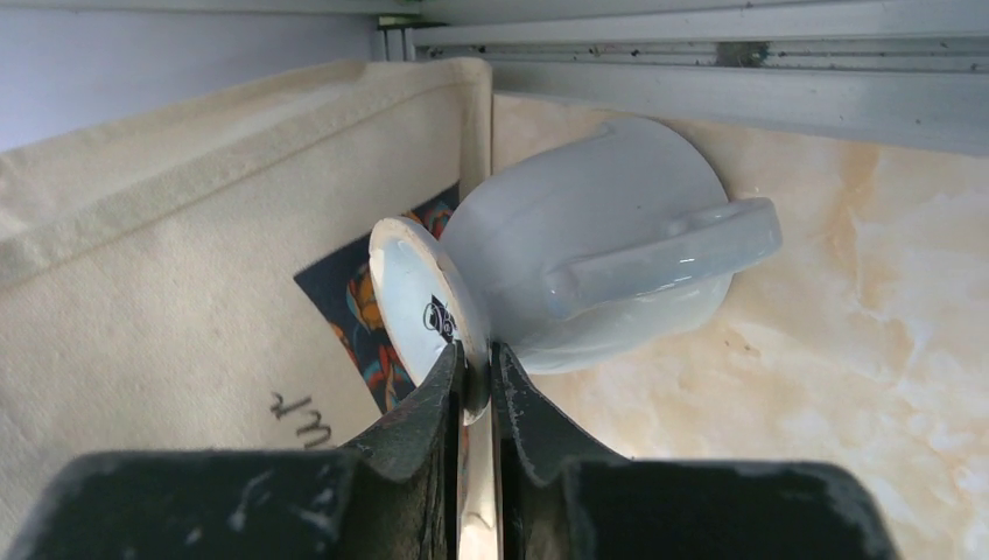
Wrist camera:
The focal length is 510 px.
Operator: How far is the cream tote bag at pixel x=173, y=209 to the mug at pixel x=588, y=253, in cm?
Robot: The distance is about 13.9 cm.
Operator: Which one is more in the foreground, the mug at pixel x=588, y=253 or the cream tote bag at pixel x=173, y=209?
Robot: The mug is nearer.
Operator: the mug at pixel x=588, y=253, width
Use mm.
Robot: Maybe 70 mm.
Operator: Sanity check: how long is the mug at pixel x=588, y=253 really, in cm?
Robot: Roughly 12.1 cm at its longest.
